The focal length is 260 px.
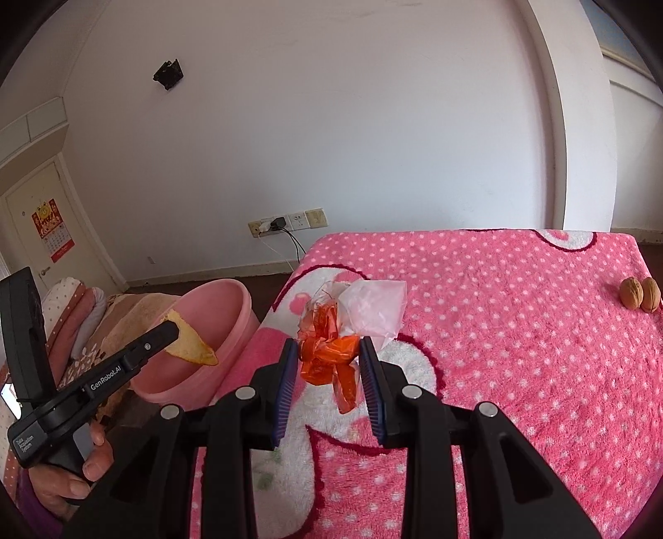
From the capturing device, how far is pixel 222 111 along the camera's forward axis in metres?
0.859

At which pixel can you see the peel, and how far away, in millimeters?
(189,341), 199 millimeters

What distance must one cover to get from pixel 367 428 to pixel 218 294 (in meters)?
0.313

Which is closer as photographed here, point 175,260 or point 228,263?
point 228,263

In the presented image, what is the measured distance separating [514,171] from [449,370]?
0.881 m

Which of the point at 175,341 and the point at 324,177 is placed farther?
the point at 324,177

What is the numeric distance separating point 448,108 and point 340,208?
590 mm

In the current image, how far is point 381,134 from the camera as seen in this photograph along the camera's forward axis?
2.539 feet

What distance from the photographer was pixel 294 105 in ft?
2.573

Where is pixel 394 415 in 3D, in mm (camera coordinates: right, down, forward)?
(20, 41, 69)

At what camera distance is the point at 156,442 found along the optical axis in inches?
1.94

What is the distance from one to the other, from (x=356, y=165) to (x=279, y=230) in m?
0.499

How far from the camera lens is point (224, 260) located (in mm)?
1488

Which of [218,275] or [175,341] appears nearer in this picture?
[175,341]

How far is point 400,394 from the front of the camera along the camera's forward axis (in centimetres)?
7.5

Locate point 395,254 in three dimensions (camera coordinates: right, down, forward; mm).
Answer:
(86, -35, 324)

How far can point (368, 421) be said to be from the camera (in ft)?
0.562

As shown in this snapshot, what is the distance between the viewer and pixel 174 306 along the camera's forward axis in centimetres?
37.7

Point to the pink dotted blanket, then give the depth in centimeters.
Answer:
[517, 331], 17.9 centimeters
